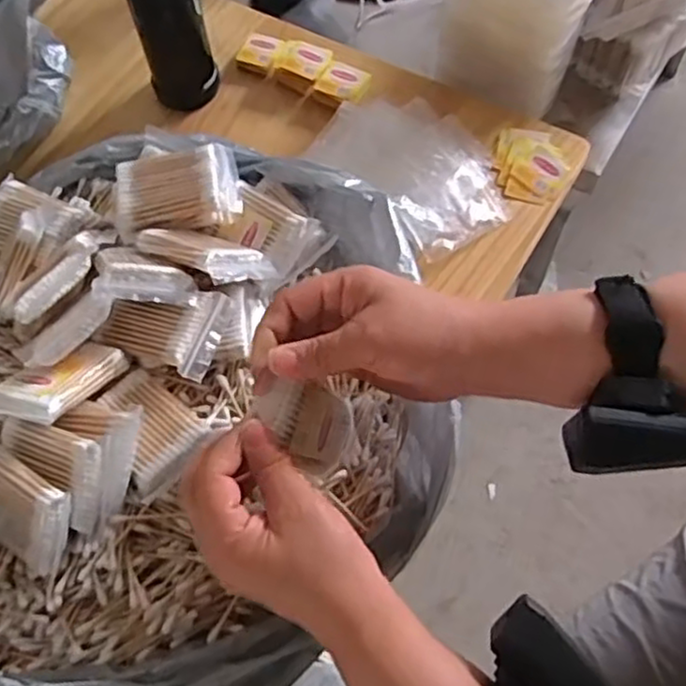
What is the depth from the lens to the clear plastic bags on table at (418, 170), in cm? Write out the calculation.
Edge pixels: (340, 106), (490, 229)
True span parallel to the image plane ≈ 17.8 cm
Apparent span = sqrt((490 - 340)^2 + (229 - 106)^2) = 194 px
Focal length ≈ 710 px
Depth = focal length * true span / apparent span = 710 * 17.8 / 194 = 65.1 cm
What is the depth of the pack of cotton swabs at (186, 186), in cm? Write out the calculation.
Edge pixels: (114, 202), (238, 180)
True span parallel to the image plane ≈ 9.2 cm
Apparent span = sqrt((238 - 114)^2 + (202 - 180)^2) = 126 px
Depth = focal length * true span / apparent span = 710 * 9.2 / 126 = 51.8 cm
